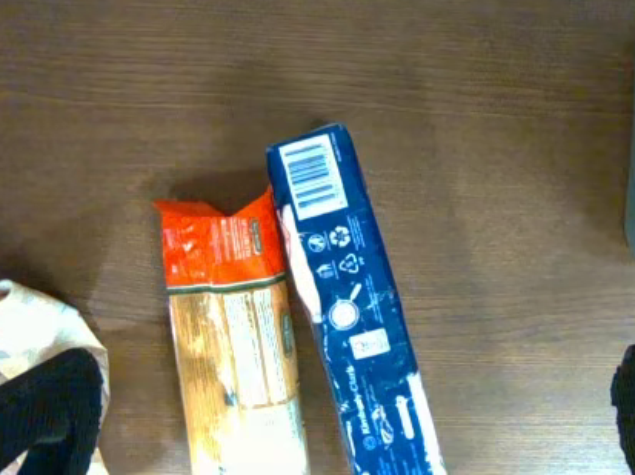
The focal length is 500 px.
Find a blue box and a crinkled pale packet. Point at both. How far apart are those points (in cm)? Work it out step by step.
Blue box: at (335, 251), depth ≈ 29.7 cm
Crinkled pale packet: at (0, 328), depth ≈ 30.2 cm
Gap across the image ≈ 21.2 cm
Depth gap = 30.2 - 29.7 = 0.5 cm
Straight-line distance = √(gap across the image² + depth gap²) = √(21.2² + 0.5²) = 21.2 cm
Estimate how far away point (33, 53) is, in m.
0.370
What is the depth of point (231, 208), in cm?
37.1
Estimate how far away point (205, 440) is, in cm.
33.7
